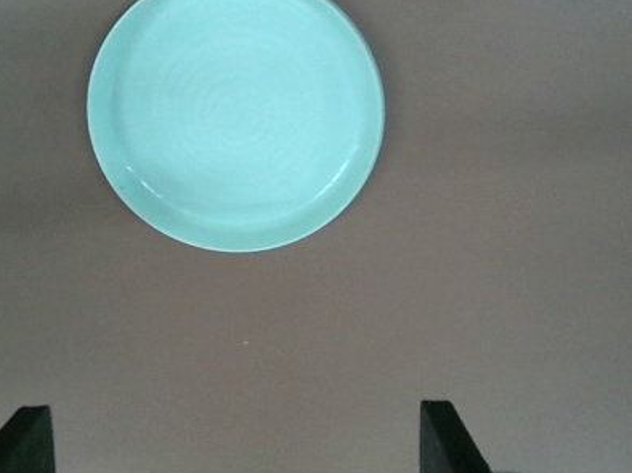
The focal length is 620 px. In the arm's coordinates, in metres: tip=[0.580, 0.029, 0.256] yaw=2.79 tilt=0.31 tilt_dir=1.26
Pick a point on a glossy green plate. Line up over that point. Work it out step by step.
Glossy green plate: pixel (238, 109)
Going straight down, the gripper lands at: (256, 122)
Offset right in the picture ≈ -0.011 m
Offset up in the picture ≈ 0.009 m
Picture right, in the arm's axes = (cos(yaw), sin(yaw)) = (cos(2.79), sin(2.79)) = (-0.939, 0.344)
Picture up, in the arm's axes = (-sin(yaw), cos(yaw)) = (-0.344, -0.939)
Move = offset right · picture right + offset up · picture up = -0.011 · (-0.939, 0.344) + 0.009 · (-0.344, -0.939) = (0.007, -0.012) m
New position = tip + move = (0.580, 0.029) + (0.007, -0.012) = (0.587, 0.017) m
Length of the move = √(0.007² + (-0.012)²) = 0.014 m
Lined up before the move (within 0.02 m)? 0.014 < 0.02, so yes
